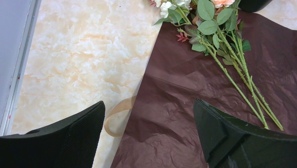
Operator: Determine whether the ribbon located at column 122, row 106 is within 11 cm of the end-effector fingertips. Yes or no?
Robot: no
